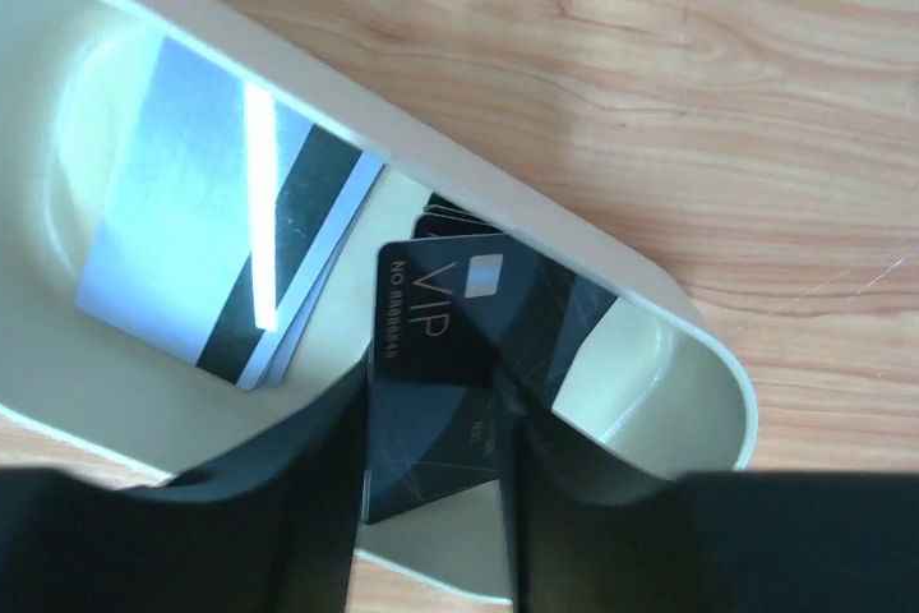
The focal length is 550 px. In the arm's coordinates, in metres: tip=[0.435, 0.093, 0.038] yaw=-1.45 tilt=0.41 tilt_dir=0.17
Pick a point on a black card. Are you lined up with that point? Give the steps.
Black card: pixel (437, 358)
Where the gripper would land: (434, 375)
Error right in the image ≈ 0.002 m
Error up in the image ≈ 0.017 m
Image right, in the arm's axes = (cos(yaw), sin(yaw)) = (cos(-1.45), sin(-1.45)) = (0.121, -0.993)
Image up, in the arm's axes = (-sin(yaw), cos(yaw)) = (0.993, 0.121)
Move = error right × image right + error up × image up = 0.002 × (0.121, -0.993) + 0.017 × (0.993, 0.121) = (0.017, 0.000) m
Target = tip + move = (0.435, 0.093) + (0.017, 0.000) = (0.452, 0.093) m
Length of the move = √(0.017² + 0.000²) = 0.017 m
Lined up (within 0.02 m)? 0.017 < 0.02, so yes
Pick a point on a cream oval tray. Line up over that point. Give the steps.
Cream oval tray: pixel (472, 184)
Where the gripper would land: (434, 375)
Error right in the image ≈ 0.010 m
Error up in the image ≈ 0.056 m
Image right, in the arm's axes = (cos(yaw), sin(yaw)) = (cos(-1.45), sin(-1.45)) = (0.121, -0.993)
Image up, in the arm's axes = (-sin(yaw), cos(yaw)) = (0.993, 0.121)
Move = error right × image right + error up × image up = 0.010 × (0.121, -0.993) + 0.056 × (0.993, 0.121) = (0.057, -0.003) m
Target = tip + move = (0.435, 0.093) + (0.057, -0.003) = (0.492, 0.090) m
Length of the move = √(0.057² + (-0.003)²) = 0.057 m
Lined up before the move (within 0.02 m)? 0.057 ≥ 0.02, so no
